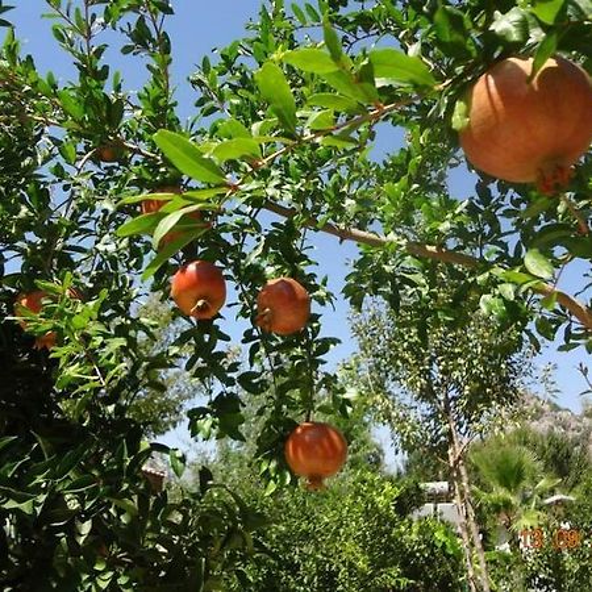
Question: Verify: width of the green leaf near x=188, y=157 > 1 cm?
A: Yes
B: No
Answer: A

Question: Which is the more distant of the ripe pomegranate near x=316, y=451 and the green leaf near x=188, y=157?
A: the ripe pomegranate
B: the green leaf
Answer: A

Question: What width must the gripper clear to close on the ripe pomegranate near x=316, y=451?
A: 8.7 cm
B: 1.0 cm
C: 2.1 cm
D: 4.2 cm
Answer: A

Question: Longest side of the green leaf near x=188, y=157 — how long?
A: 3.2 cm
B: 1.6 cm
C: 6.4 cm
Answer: C

